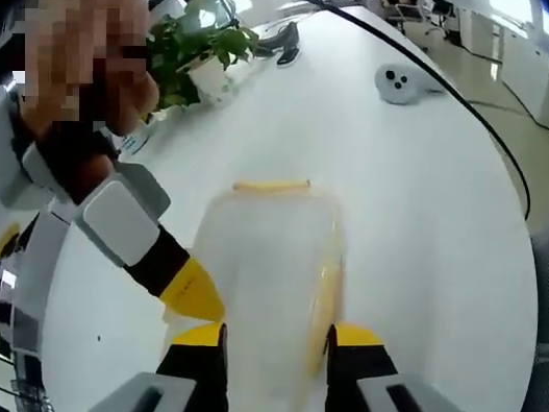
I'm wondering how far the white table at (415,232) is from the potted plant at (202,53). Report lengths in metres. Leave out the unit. 0.510
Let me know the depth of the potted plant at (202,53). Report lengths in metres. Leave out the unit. 0.384
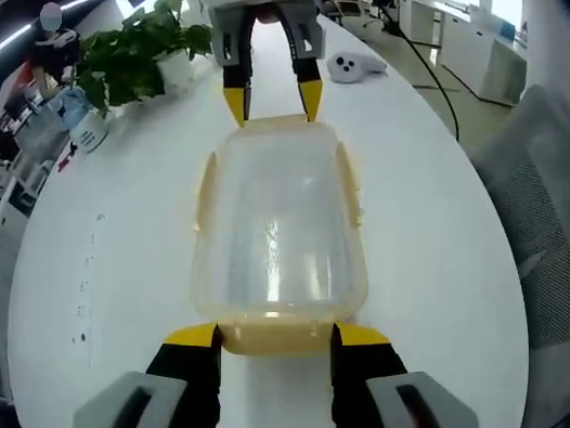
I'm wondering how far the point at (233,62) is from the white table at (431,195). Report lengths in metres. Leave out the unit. 0.255
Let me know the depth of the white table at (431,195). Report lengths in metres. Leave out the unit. 0.230
